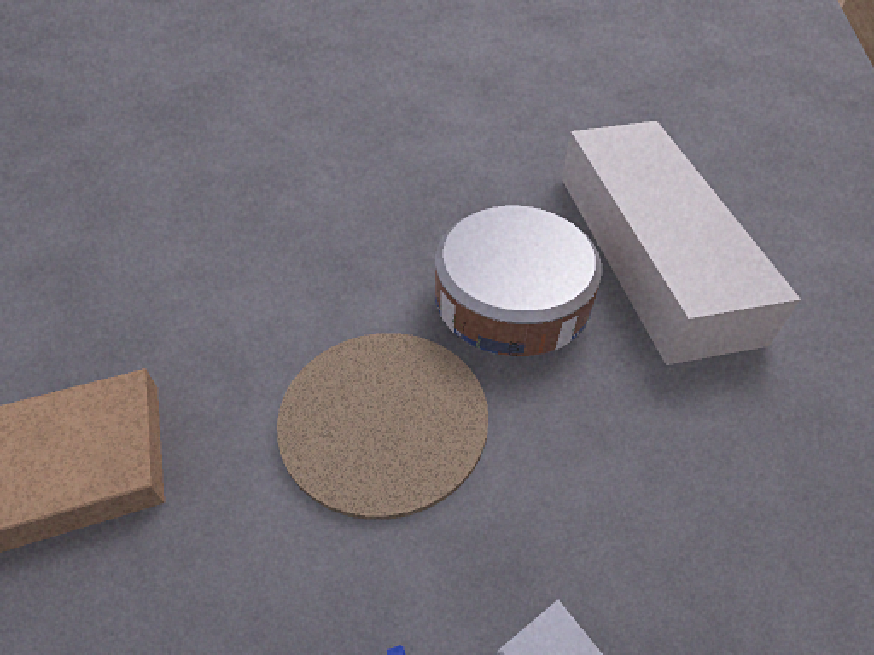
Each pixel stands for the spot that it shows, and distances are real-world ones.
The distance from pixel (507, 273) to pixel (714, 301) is 98 mm.
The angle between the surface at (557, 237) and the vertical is 90°.
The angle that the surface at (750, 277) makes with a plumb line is 90°.
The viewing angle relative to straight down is 40°.
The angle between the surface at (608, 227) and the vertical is 0°.
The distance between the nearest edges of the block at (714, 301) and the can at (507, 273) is 21 mm.
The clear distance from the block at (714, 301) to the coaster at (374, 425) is 95 mm.
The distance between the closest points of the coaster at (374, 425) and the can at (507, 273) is 9 mm.
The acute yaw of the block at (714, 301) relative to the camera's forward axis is 12°.
